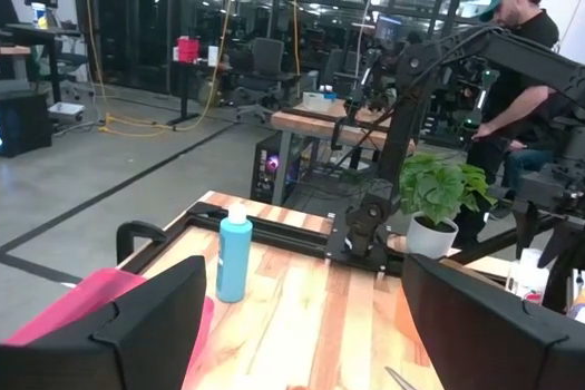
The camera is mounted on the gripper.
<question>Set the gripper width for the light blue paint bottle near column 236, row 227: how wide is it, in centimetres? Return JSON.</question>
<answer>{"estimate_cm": 4.7}</answer>
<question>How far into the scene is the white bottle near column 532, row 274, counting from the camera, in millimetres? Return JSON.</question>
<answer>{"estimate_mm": 535}</answer>
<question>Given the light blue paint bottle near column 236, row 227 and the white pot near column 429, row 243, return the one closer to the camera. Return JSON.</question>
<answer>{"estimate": "light blue paint bottle"}</answer>
